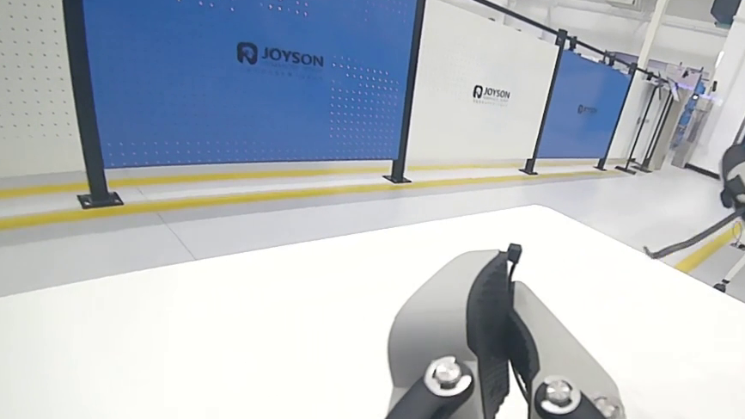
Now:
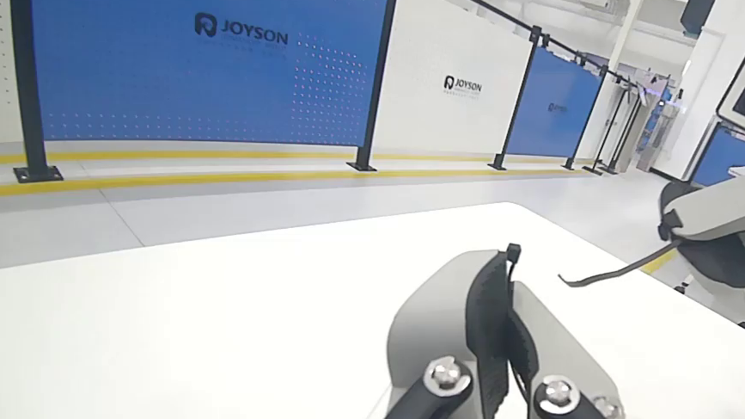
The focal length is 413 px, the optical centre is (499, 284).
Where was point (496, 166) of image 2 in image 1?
[527, 171]
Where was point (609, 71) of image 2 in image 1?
[639, 69]
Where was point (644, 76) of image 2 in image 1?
[676, 70]
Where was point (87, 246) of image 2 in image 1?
[147, 265]
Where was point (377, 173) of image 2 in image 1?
[412, 184]
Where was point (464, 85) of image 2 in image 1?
[493, 93]
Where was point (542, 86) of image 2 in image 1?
[571, 88]
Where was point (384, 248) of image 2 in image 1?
[415, 255]
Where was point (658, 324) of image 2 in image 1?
[692, 322]
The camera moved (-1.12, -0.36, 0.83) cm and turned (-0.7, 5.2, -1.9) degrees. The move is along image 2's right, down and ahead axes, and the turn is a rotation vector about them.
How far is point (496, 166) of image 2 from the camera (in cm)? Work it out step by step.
Match in image 1: (527, 171)
Lens distortion: small
Without the rotation = (527, 171) rotated by (0.7, -5.2, 1.9) degrees = (493, 166)
Parallax in x = 493 - 496 = -3 px, too small to triangulate
Estimated depth ~ 350.1 cm
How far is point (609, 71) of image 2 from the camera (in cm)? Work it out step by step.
Match in image 1: (639, 69)
Lens distortion: small
Without the rotation = (639, 69) rotated by (0.7, -5.2, 1.9) degrees = (606, 72)
Parallax in x = 606 - 609 = -3 px, too small to triangulate
Estimated depth ~ 410.6 cm
